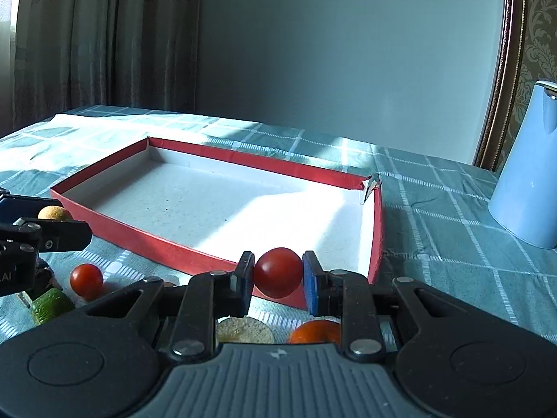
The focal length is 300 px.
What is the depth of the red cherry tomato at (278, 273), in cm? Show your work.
Actual size: about 2.3 cm
Endpoints: (278, 247), (278, 299)
Size in the image = 299 - 247 = 52 px
Distance = focal length * actual size / size in the image = 300 * 2.3 / 52 = 13.3 cm
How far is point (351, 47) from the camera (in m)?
0.98
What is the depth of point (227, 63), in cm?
122.5
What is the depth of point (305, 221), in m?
0.32
